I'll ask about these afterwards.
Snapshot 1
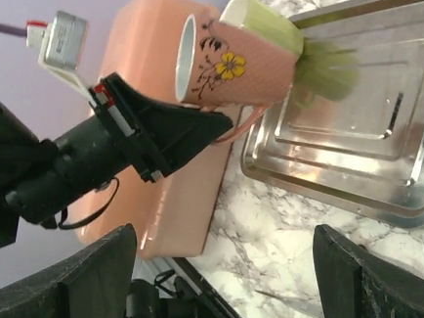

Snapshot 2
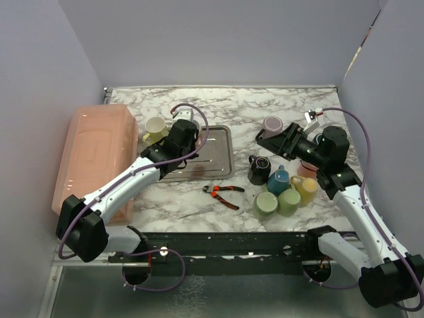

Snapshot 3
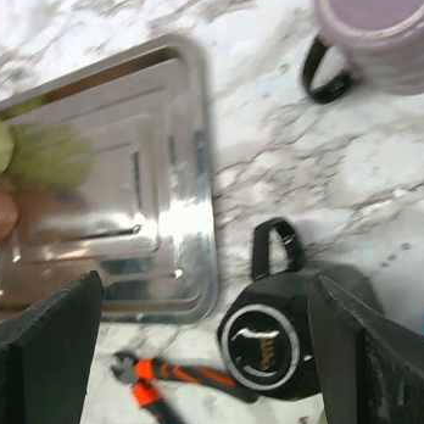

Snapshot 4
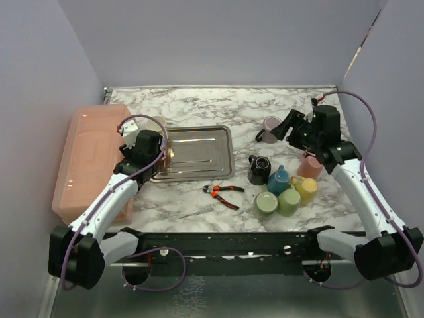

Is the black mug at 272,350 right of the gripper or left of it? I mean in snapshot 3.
right
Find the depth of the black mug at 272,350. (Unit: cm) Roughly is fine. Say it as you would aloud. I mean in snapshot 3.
twenty-six centimetres
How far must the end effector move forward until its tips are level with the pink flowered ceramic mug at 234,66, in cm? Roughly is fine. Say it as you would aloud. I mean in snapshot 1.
twenty-two centimetres
